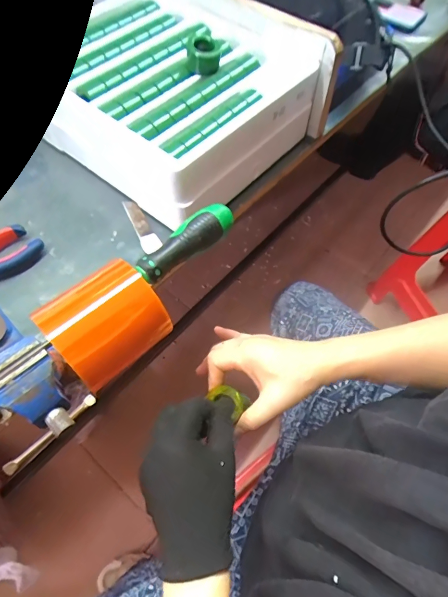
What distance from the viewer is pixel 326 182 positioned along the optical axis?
129.0 cm

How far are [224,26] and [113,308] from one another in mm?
428

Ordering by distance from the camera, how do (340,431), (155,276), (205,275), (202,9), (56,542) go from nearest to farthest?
1. (155,276)
2. (340,431)
3. (202,9)
4. (56,542)
5. (205,275)

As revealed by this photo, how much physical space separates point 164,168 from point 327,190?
104.7cm

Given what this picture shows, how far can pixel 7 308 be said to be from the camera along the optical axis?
15.25 inches

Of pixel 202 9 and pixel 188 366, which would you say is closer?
pixel 202 9

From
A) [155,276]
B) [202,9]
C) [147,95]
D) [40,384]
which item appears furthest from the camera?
[202,9]

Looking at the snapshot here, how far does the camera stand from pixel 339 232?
1.336 m

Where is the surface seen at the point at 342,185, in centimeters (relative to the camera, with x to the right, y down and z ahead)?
(40.2, -38.4, 126.4)

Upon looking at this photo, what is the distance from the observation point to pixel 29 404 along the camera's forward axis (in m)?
0.269

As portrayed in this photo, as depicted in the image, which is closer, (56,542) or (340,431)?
(340,431)

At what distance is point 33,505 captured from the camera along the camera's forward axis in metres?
0.928

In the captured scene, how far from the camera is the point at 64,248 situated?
430 mm

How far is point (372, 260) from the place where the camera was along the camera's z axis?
50.56 inches

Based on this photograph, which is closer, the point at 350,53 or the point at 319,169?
the point at 350,53

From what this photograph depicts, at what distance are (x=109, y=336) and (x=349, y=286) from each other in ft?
3.893

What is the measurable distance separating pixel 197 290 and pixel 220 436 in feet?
3.087

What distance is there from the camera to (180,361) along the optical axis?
1149 mm

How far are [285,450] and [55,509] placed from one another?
78.2cm

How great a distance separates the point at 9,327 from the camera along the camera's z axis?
30.8 centimetres

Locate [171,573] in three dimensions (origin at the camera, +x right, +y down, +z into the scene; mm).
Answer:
(-38, 200, 270)

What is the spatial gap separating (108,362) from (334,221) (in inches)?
47.03

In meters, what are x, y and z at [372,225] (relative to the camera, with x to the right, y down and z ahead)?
(0.511, -0.252, 1.274)
